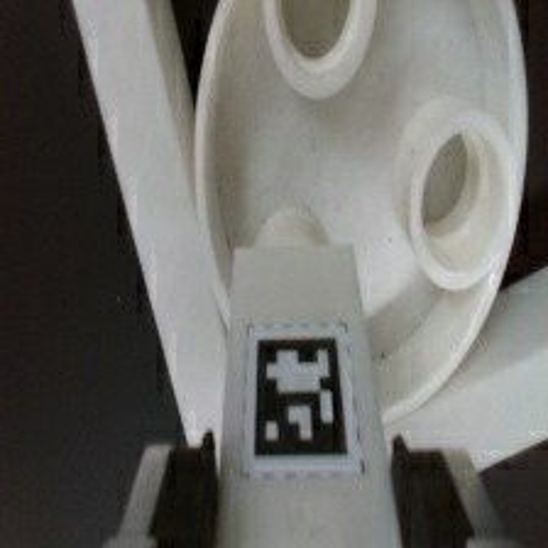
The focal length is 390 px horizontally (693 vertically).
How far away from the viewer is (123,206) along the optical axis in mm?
152

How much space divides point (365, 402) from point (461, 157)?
3.47 inches

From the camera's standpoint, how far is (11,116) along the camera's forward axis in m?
0.146

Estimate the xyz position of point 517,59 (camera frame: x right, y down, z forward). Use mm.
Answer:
(70, -35, 114)

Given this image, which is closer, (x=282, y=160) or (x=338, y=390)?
(x=338, y=390)

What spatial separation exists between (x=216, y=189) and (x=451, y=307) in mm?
87

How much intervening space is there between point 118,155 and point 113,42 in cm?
1.8

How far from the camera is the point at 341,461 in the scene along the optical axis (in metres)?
0.070

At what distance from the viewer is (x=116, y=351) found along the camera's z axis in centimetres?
16.3

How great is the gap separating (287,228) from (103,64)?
0.214ft

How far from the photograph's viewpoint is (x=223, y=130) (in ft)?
0.451

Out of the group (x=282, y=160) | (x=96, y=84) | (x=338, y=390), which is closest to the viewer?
(x=338, y=390)

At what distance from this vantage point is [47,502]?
176 mm

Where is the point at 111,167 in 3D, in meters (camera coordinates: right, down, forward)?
(-0.064, -0.022, 0.149)

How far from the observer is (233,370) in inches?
3.14

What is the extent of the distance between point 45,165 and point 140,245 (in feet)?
0.182

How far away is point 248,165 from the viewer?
14.0 centimetres

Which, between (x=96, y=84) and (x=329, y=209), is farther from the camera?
(x=329, y=209)

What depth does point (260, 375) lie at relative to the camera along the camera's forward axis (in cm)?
7.9

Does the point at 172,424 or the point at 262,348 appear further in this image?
the point at 172,424

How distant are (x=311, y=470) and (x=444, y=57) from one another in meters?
0.101

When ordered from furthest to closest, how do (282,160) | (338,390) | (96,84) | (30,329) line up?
(30,329) → (282,160) → (96,84) → (338,390)

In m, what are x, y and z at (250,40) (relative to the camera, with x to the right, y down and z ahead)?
(-0.009, -0.044, 0.132)
